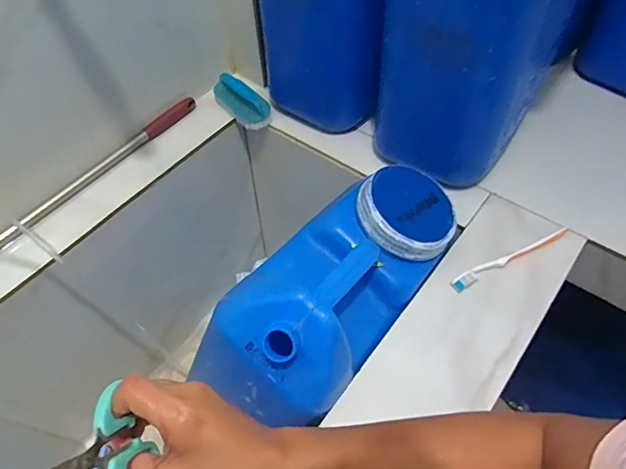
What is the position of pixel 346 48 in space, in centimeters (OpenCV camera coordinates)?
(4.5, -25.4, 64.5)

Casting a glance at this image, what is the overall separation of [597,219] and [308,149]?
64.4cm

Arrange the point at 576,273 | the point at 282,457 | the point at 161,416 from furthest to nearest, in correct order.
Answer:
the point at 576,273
the point at 282,457
the point at 161,416

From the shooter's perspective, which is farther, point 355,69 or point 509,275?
point 355,69

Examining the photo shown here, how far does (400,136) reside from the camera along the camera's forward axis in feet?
2.068

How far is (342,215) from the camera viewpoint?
577 mm

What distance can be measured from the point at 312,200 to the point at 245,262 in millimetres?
242

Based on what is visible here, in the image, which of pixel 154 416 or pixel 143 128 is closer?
pixel 154 416

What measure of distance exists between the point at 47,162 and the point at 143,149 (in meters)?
0.148

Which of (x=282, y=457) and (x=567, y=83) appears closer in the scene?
(x=282, y=457)

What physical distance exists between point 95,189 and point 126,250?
134mm

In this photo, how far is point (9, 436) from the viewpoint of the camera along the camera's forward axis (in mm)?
645

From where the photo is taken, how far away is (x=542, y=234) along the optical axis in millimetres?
610

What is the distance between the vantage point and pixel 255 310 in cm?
47.6

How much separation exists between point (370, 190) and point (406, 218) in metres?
0.053

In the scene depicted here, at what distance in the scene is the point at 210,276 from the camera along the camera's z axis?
3.085 feet

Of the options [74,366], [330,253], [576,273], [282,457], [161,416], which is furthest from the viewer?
[74,366]

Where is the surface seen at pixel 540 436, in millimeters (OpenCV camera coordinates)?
(157, 140, 332)

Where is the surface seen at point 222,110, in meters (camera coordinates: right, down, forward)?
(-0.148, -0.204, 0.764)

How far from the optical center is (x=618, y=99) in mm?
774

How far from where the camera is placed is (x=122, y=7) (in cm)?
59.6

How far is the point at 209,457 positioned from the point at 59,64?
1.666 ft

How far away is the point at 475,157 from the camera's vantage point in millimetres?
621
